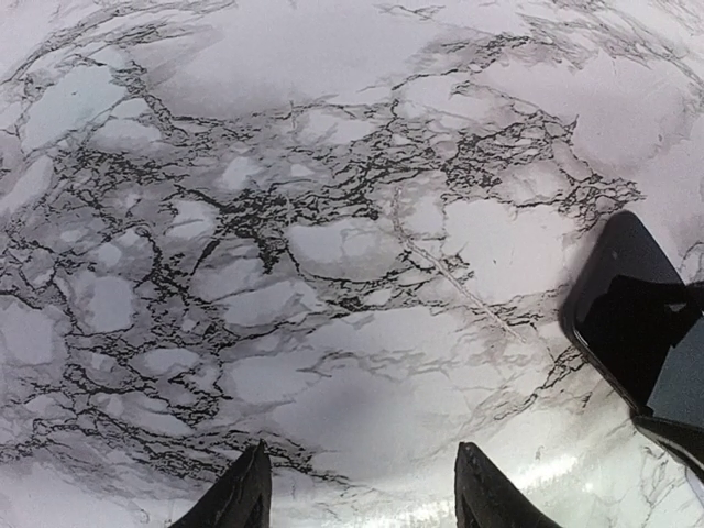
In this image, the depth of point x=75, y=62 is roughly 12.5 cm.
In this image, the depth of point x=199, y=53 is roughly 13.4 cm.
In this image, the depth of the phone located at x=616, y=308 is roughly 13.7 cm.
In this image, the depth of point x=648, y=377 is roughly 13.6 cm.
